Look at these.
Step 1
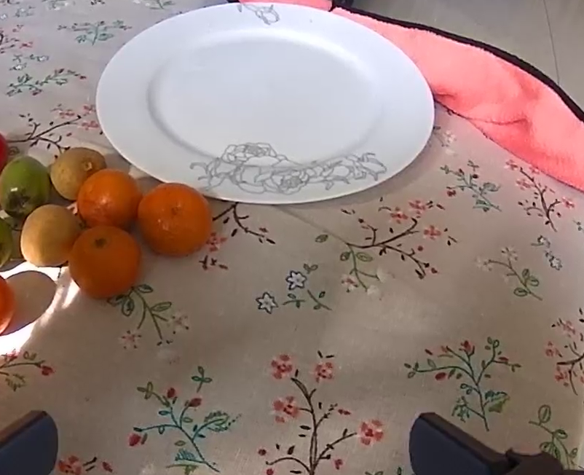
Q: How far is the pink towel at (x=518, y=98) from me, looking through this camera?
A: 0.336 meters.
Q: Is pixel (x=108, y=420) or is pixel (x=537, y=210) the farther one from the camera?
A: My answer is pixel (x=537, y=210).
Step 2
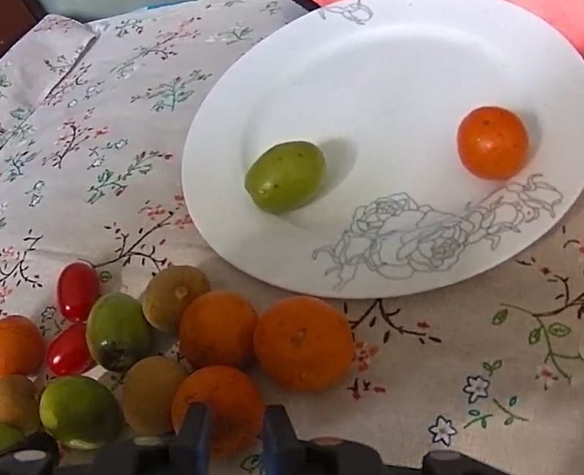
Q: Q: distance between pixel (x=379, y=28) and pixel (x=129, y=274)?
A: Somewhere around 0.192 meters.
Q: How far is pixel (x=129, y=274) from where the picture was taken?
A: It's roughly 0.250 meters from the lens.
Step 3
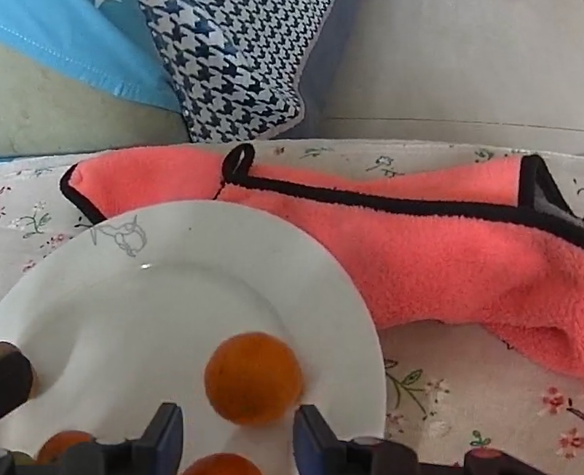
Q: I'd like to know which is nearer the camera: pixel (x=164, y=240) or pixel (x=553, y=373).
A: Pixel (x=553, y=373) is closer to the camera.
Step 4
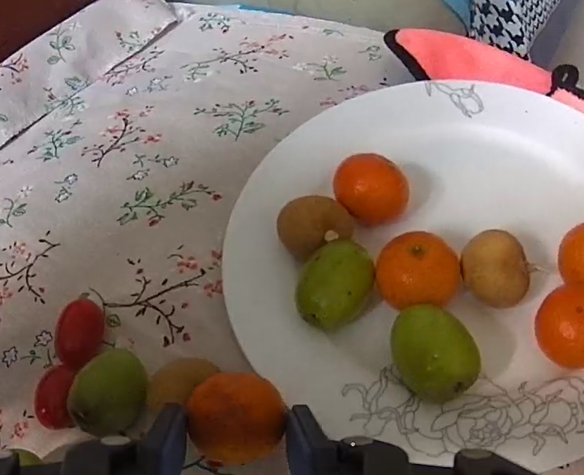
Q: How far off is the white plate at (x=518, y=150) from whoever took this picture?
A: I'd estimate 0.248 meters.
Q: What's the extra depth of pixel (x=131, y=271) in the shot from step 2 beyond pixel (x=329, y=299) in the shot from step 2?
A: 0.045 meters.
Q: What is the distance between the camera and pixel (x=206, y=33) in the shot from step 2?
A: It's about 0.402 meters away.
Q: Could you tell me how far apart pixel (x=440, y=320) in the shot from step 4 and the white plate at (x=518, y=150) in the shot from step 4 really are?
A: Close to 0.118 meters.
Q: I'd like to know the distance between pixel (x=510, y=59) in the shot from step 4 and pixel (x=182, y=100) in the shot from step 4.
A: Approximately 0.209 meters.
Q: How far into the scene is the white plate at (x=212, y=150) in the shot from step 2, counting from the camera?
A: Maybe 0.272 meters.
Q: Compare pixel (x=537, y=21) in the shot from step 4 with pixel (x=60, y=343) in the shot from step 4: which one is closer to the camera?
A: Pixel (x=60, y=343) in the shot from step 4 sits closer.
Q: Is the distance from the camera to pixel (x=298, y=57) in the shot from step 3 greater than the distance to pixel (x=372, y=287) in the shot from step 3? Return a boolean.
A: True
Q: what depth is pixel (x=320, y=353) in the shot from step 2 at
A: The camera is 0.172 meters from pixel (x=320, y=353) in the shot from step 2.
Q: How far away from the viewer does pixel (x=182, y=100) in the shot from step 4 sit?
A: I'd say 0.347 meters.
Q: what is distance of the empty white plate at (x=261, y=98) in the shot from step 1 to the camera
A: Around 0.327 meters.
